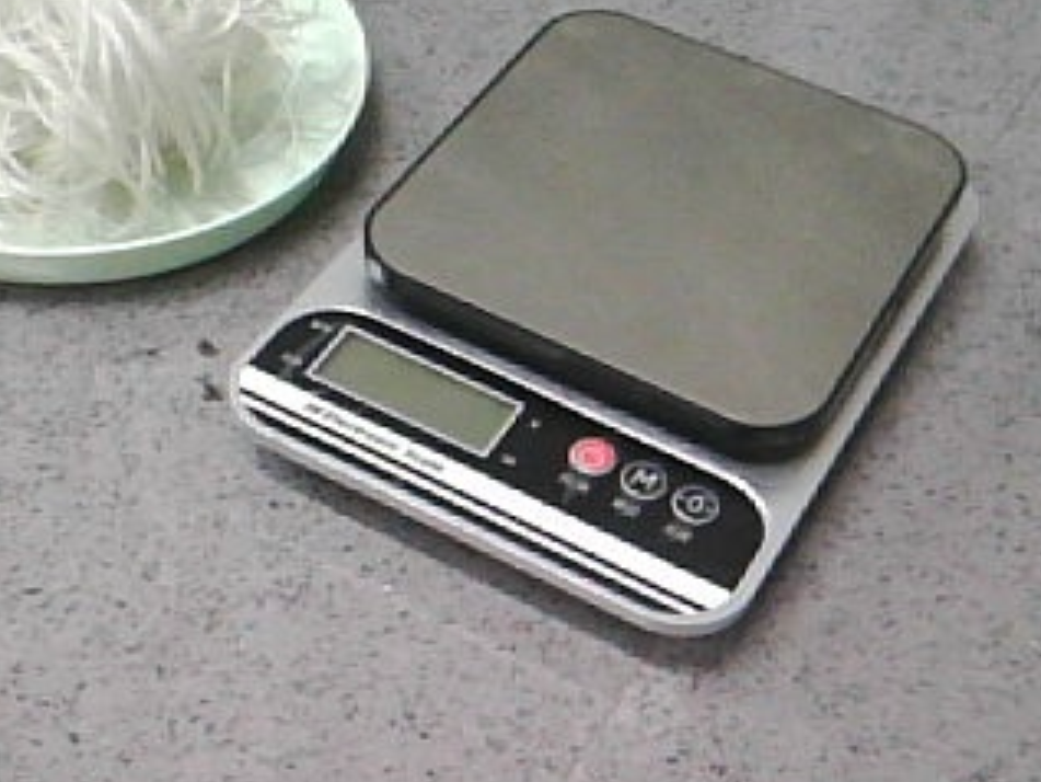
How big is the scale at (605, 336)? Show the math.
Physical size ≈ 14.2 cm
Edge pixels: (404, 174), (849, 435)
Size in pixels = √((849 − 404)² + (435 − 174)²) = 516 px
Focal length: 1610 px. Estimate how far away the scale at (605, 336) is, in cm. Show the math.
Distance from the camera = focal length × physical size ÷ size in pixels = 1610 × 14.2 ÷ 516 = 44.3 cm
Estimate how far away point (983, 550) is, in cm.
43.1
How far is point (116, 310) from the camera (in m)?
0.462
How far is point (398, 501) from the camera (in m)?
0.401
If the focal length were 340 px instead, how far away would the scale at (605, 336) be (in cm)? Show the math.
Distance from the camera = focal length × physical size ÷ size in pixels = 340 × 14.2 ÷ 516 = 9.4 cm
